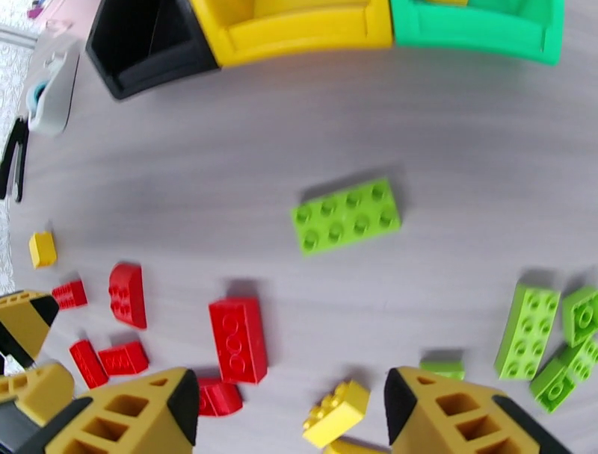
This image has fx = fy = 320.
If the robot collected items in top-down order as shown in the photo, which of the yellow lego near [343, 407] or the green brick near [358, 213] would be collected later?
the yellow lego

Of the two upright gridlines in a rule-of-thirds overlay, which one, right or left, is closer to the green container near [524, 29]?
right

